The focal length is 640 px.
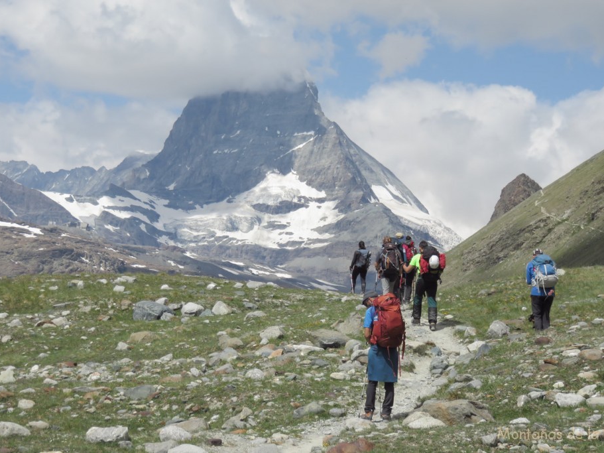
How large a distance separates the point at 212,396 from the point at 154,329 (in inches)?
479

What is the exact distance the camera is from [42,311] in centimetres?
3310

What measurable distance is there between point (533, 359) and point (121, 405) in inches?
476

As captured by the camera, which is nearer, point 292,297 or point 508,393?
point 508,393

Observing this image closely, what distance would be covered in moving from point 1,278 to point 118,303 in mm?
10731

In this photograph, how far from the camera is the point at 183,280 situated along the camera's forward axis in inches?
1743

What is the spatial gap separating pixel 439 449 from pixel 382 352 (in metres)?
4.74

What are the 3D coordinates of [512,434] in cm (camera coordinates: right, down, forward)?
(412, 407, 1245)

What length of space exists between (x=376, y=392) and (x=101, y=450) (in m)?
7.76

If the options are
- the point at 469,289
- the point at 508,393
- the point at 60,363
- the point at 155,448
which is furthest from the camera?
the point at 469,289

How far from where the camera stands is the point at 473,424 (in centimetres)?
1392

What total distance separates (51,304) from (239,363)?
1660cm

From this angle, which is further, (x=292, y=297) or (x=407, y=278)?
(x=292, y=297)

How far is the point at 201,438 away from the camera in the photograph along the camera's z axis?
14.9m

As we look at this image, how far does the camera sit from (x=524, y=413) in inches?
576

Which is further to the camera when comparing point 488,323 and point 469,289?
point 469,289

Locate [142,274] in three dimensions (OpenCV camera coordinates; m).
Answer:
(-10.96, 3.33, 43.62)

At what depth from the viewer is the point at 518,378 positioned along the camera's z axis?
17.3 meters

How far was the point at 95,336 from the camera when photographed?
2879cm

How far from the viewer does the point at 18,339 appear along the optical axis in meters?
27.7

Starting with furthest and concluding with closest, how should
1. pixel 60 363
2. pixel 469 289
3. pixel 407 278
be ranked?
pixel 469 289, pixel 407 278, pixel 60 363

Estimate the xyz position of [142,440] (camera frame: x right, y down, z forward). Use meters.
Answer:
(-3.75, 5.02, 14.92)

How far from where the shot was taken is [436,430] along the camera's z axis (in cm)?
1363
